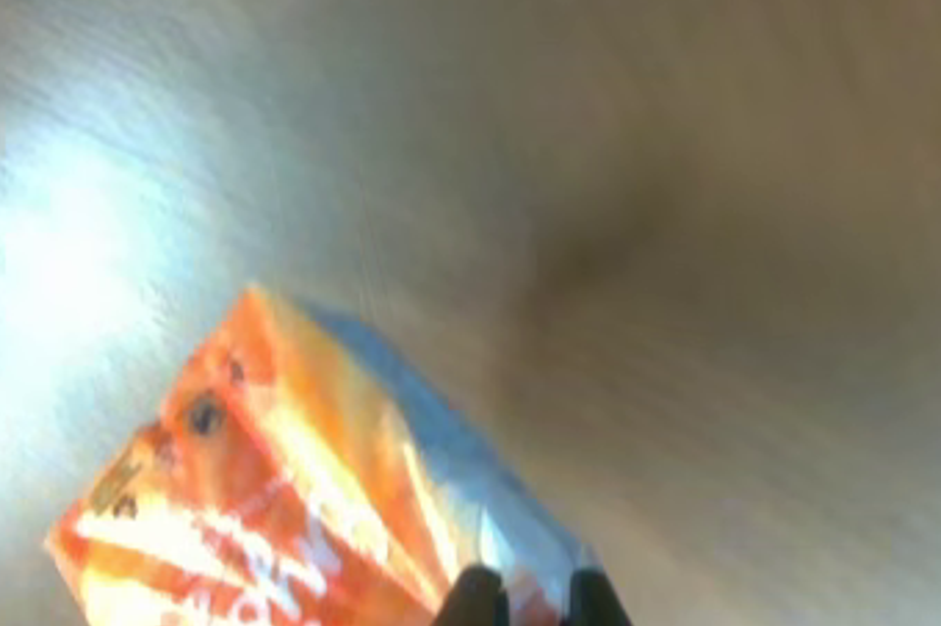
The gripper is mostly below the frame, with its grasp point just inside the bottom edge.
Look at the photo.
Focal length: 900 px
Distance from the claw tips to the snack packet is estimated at 5.9 cm.
